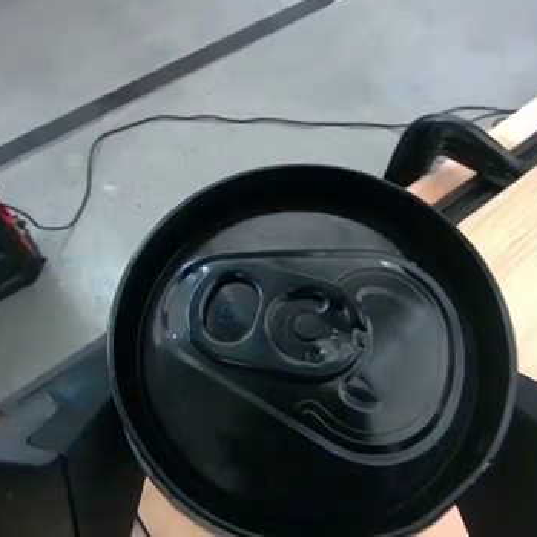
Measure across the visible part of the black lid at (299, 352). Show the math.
True span ≈ 5.7 cm
Edges: (111, 360), (473, 345)
Span in pixels = √((473 - 111)² + (360 - 345)²) = 362 px
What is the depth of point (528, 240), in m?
0.263
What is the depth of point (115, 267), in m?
1.264
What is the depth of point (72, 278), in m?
1.253
